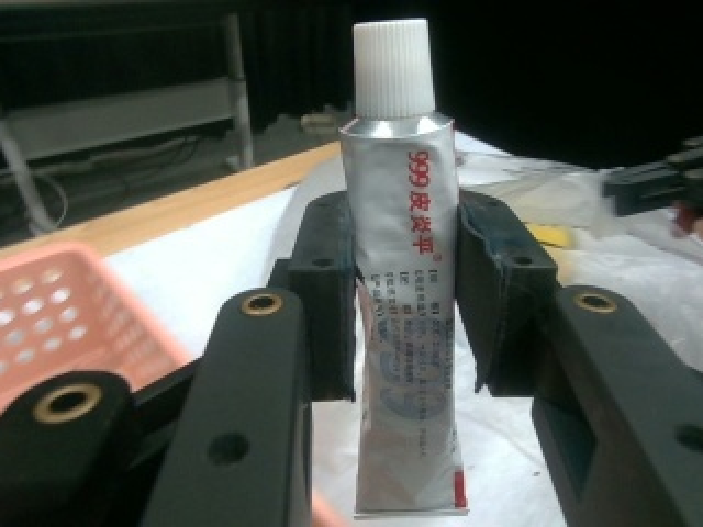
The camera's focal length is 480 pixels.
The nearer to the camera, of pixel column 600, row 418 and the tube seen at column 403, row 273, is pixel column 600, row 418.
Comparing pixel column 495, row 308 and pixel column 73, row 271, the smaller distance from the camera belongs to pixel column 495, row 308.
The actual distance between the tube seen at column 403, row 273 and pixel column 600, row 418 is close to 4.9 centimeters.
Measured in 3D, the distance from pixel column 126, row 446 to pixel column 495, row 308 is 5.9 centimeters.
When pixel column 126, row 446 and pixel column 444, row 354 are compared by distance to the camera, the closer is pixel column 126, row 446.
